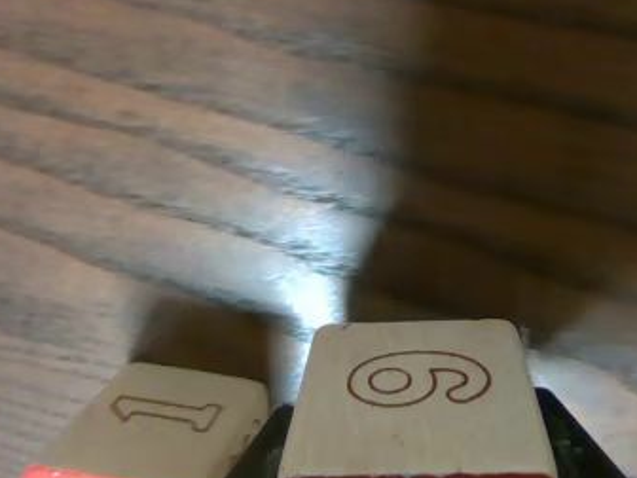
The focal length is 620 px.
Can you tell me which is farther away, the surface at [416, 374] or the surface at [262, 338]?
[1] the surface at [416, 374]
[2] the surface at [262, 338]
[2]

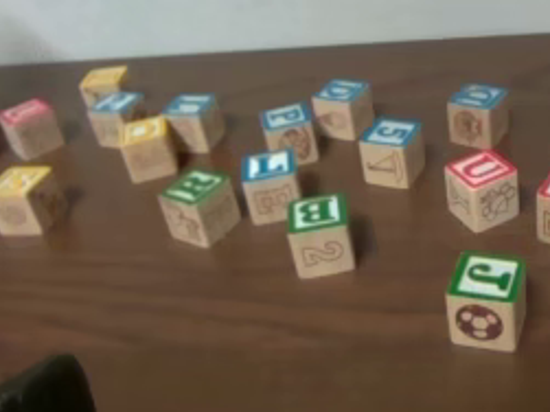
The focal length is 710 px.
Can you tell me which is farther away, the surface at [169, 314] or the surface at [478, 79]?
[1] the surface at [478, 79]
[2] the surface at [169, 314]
[1]

